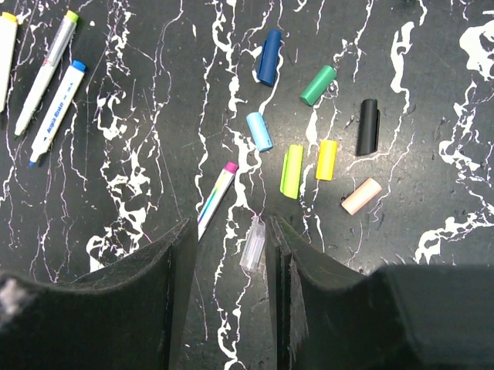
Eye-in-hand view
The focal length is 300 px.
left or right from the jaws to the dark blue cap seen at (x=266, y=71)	Right
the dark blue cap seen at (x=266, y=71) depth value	24 cm
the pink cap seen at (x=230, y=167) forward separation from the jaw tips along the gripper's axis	9 cm
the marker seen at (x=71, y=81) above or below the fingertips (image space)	Above
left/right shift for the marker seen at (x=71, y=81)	15 cm to the left
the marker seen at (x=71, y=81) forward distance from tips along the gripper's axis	17 cm
